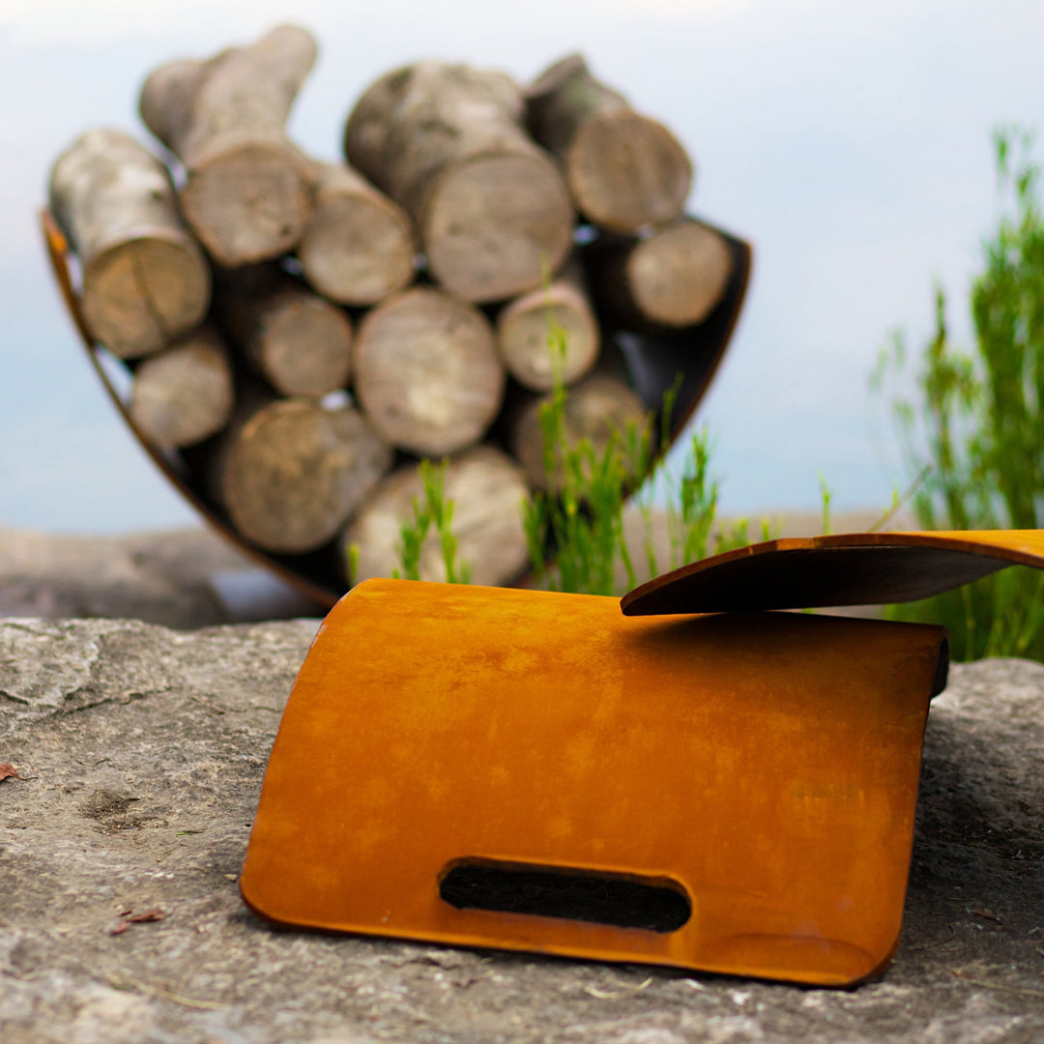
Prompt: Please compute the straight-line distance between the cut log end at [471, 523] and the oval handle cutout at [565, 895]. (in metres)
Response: Best guess: 0.82 m.

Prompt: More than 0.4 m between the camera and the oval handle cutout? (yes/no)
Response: yes

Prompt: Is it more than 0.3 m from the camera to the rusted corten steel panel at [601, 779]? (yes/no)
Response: yes

